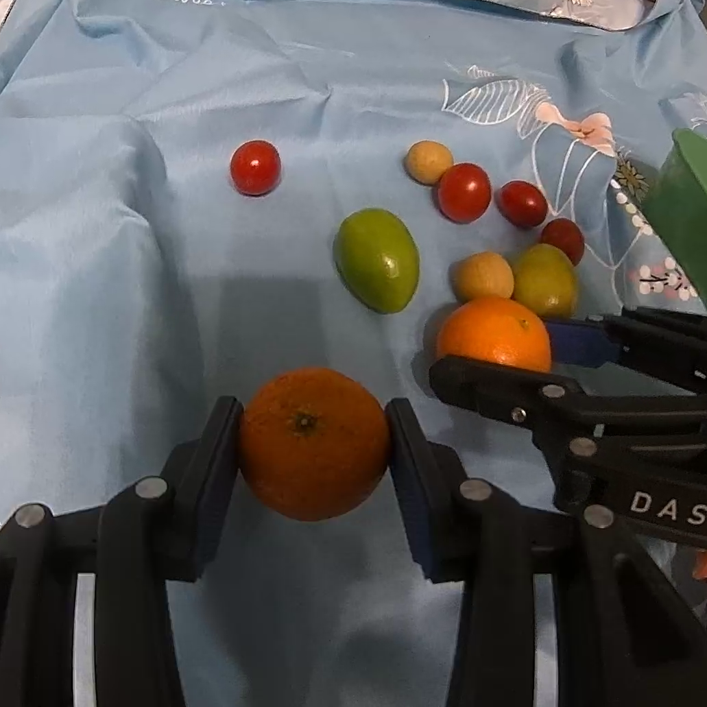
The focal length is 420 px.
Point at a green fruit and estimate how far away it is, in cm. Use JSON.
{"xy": [376, 256], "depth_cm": 16.5}
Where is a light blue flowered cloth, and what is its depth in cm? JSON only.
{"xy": [29, 290], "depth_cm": 15.1}
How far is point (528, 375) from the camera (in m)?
0.118
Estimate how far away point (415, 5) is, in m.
0.418
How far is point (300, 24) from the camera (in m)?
0.331
